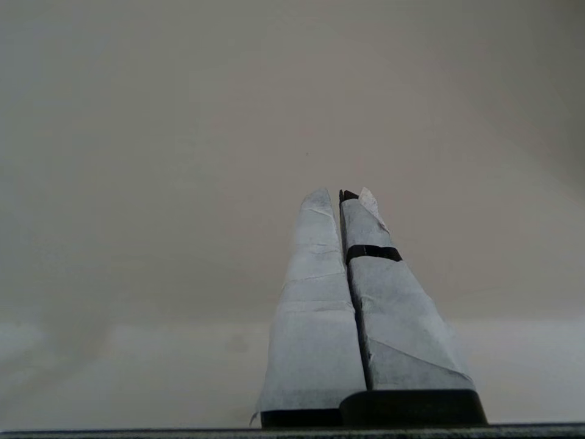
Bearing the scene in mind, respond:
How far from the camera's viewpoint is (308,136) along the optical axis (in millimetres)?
219

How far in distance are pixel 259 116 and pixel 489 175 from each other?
13.0 centimetres

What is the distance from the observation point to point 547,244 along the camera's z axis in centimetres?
18.5

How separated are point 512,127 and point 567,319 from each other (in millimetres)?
105

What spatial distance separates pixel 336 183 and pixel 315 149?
24mm

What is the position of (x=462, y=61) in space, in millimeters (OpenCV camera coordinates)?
(104, -96, 233)

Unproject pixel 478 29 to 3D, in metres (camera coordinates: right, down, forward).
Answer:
(0.118, -0.120, 0.243)

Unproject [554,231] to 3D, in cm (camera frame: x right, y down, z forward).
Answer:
(13.0, 0.6, 18.7)

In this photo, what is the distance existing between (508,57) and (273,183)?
16.4cm

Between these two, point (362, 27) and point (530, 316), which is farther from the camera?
point (362, 27)

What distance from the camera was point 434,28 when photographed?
9.64 inches

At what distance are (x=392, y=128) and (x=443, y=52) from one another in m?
0.07

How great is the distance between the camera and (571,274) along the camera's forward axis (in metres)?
0.18

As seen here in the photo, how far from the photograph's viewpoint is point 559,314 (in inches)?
6.89

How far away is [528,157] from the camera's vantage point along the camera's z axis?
205mm

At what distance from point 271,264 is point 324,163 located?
6.2cm

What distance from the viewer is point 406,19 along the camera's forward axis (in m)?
0.25

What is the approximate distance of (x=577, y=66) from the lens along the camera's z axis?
22.7cm

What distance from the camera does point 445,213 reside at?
0.20m
